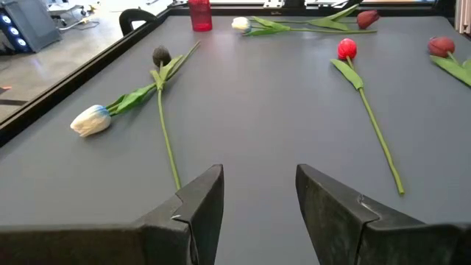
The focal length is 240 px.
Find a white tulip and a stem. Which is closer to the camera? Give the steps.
White tulip: pixel (92, 121), depth: about 30.8 cm
Stem: pixel (362, 92), depth: about 36.3 cm
Depths: 30.8 < 36.3
Answer: white tulip
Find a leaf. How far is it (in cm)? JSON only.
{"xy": [350, 74], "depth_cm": 39.3}
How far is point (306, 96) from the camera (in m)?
0.369
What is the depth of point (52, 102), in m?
0.384
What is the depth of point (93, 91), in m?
0.416
